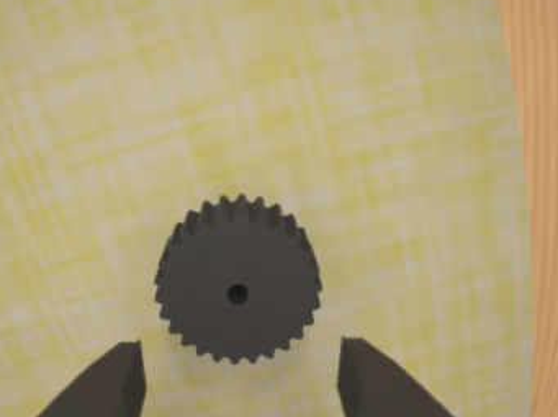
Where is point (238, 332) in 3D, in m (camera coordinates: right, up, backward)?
(-0.013, -0.040, -0.165)

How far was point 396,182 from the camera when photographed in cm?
17.6

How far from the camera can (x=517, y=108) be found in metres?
0.171

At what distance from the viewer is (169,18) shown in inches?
6.11

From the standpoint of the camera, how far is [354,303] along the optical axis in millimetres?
188

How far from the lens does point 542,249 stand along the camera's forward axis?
18.8 centimetres

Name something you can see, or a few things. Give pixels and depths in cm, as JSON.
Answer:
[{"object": "gear", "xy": [238, 260], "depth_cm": 15.7}]

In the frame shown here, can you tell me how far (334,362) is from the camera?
19.6cm

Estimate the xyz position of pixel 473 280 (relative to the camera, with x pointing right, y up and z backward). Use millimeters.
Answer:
(75, -26, -189)

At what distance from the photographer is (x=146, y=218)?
0.570 feet

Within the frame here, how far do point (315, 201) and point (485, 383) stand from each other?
112 millimetres

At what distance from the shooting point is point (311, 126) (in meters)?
0.169
